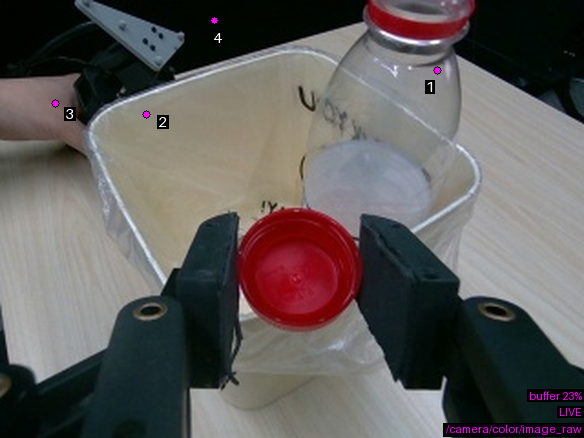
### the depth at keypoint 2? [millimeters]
Around 231mm

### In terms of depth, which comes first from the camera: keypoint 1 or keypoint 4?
Keypoint 1

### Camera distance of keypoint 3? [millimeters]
Around 331mm

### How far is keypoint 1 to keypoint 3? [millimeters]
Around 326mm

